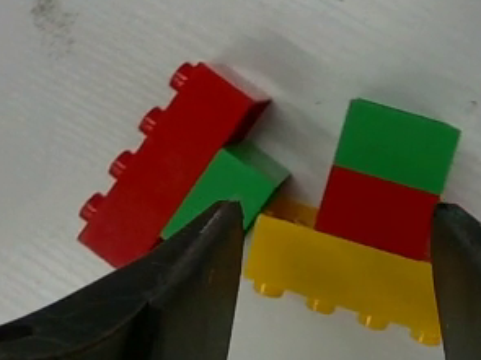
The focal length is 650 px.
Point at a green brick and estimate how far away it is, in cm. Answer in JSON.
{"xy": [398, 145], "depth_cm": 17.7}
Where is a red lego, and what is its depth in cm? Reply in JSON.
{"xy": [214, 108], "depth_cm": 17.9}
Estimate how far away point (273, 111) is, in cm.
20.9
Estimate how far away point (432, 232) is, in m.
0.151
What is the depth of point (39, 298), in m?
0.218
